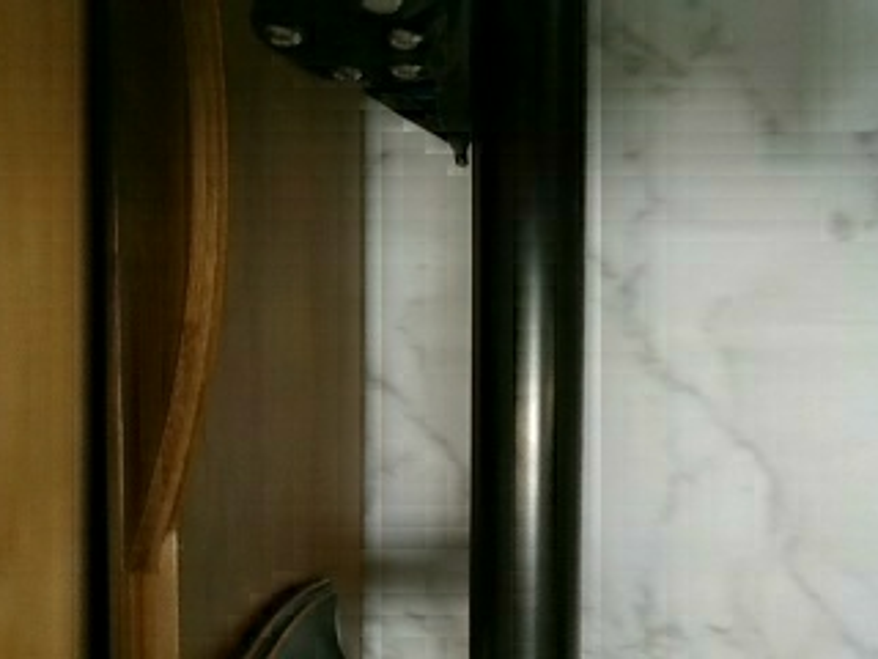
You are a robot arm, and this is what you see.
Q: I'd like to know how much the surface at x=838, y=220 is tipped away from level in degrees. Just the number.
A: 0
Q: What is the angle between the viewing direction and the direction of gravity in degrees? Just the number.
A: 13
